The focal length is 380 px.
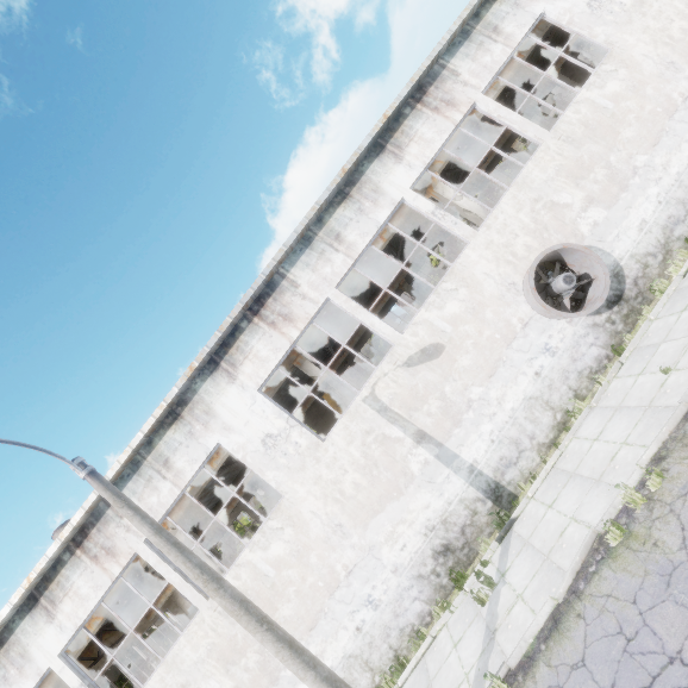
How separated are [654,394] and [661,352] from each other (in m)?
1.46

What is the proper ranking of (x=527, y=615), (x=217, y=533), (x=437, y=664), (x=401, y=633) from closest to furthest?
(x=527, y=615) < (x=437, y=664) < (x=401, y=633) < (x=217, y=533)

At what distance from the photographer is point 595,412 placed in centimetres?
1025

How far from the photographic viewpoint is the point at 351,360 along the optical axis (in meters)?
30.3

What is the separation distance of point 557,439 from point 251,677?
36.4ft

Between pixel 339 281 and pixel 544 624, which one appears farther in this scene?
pixel 339 281

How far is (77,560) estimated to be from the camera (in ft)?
36.7

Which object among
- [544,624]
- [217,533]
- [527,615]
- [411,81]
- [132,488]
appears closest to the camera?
[544,624]

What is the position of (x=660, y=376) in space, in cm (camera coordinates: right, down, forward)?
(723, 77, 898)

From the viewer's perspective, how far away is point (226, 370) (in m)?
12.0

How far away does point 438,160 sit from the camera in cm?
1600

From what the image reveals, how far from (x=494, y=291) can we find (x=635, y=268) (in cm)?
419

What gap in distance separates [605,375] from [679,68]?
34.2 feet

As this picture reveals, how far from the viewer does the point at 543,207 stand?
40.6ft

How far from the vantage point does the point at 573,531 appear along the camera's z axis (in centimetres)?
801

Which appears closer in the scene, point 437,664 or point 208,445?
point 437,664

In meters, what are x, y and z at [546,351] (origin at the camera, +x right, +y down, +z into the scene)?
(6.03, 0.25, 11.60)

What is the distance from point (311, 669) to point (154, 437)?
8.10 meters

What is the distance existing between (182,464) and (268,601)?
15.6 feet

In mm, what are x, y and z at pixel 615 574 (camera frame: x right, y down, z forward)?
(4551, 3878, 6411)

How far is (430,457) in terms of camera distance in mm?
11228

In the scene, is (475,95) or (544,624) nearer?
(544,624)

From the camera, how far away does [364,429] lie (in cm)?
1146
